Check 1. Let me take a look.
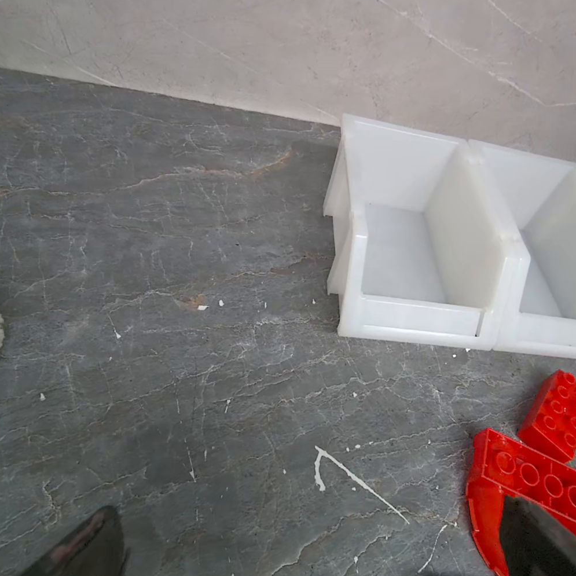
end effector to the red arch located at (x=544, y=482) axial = 114 mm
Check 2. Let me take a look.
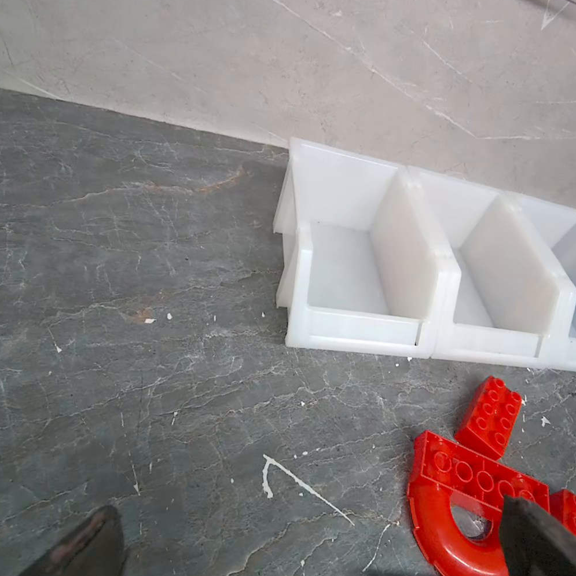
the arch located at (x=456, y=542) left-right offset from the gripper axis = Right: 89 mm
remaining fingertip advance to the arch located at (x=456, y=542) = 96 mm
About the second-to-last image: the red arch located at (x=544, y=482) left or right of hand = Right
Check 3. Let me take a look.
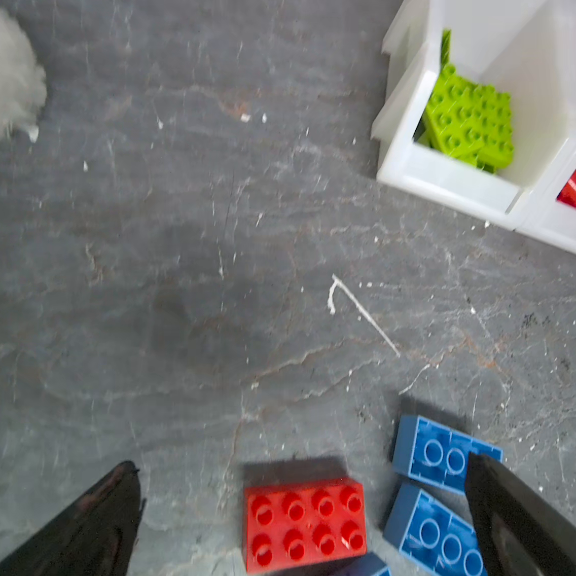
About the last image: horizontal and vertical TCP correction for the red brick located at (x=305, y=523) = Left: 1 mm and down: 92 mm
